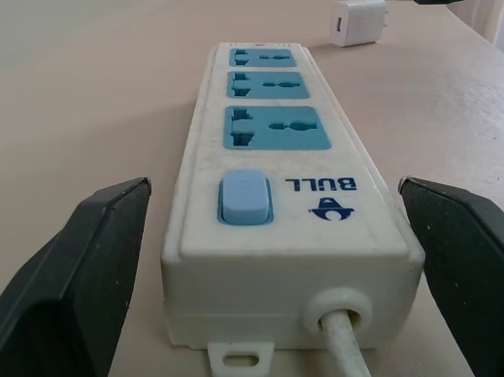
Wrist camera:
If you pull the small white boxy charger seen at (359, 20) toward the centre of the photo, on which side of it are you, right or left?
Left
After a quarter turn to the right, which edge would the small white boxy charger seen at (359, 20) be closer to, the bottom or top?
Bottom
